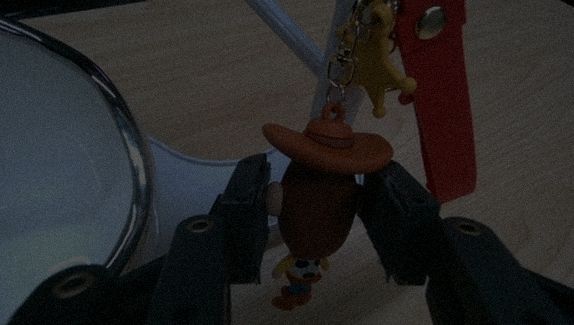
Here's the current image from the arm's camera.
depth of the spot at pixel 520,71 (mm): 272
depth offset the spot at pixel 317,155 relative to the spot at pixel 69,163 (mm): -54
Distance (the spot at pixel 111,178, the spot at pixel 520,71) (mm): 341
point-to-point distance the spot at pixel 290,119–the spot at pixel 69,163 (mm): 132
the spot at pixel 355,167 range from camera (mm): 77
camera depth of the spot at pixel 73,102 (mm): 109
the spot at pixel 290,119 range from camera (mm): 212
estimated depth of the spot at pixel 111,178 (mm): 132
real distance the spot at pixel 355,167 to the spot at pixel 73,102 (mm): 106
